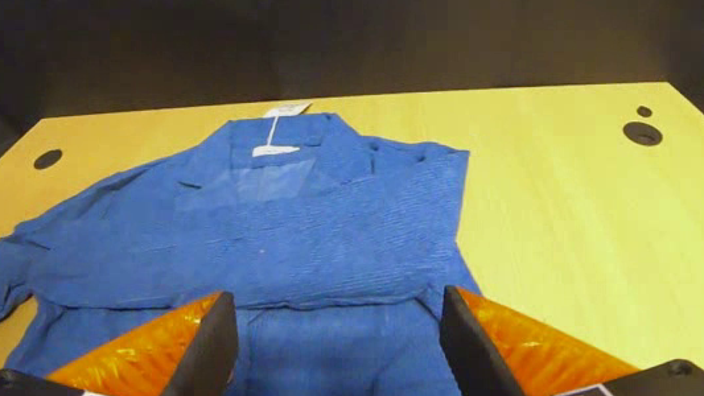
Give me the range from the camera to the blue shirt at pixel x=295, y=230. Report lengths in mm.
390 mm.
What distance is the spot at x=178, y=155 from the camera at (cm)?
52.1 cm.
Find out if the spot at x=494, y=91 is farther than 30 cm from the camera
Yes.
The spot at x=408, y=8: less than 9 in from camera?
No.
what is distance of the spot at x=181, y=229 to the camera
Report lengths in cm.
40.5 cm.
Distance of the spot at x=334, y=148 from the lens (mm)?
480 mm.
